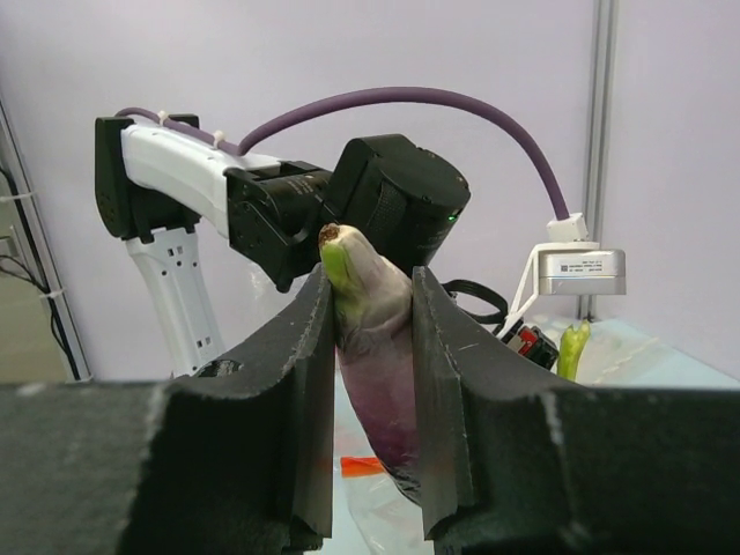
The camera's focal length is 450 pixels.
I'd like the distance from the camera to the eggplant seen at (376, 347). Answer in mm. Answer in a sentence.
The camera is 127 mm from the eggplant seen at (376, 347).
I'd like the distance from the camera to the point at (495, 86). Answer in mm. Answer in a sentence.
The camera is 804 mm from the point at (495, 86).
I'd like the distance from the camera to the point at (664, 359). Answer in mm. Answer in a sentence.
The camera is 800 mm from the point at (664, 359).
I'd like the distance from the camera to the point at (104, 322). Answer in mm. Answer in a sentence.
The camera is 788 mm from the point at (104, 322).
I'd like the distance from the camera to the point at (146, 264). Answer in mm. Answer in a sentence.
The camera is 454 mm from the point at (146, 264).
